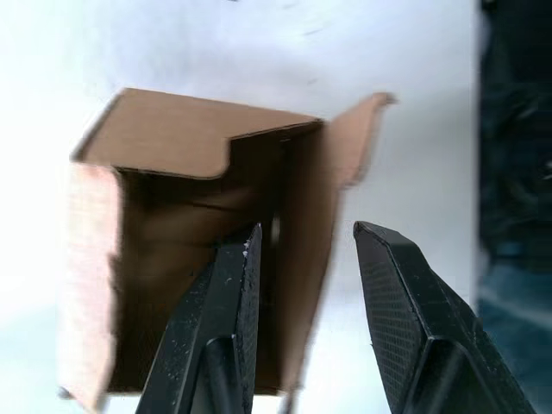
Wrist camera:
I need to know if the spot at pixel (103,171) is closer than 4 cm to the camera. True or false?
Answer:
false
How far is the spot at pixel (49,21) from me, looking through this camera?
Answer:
I'd estimate 14.2 cm.
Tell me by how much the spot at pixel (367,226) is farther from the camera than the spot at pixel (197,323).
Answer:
by 2.8 cm
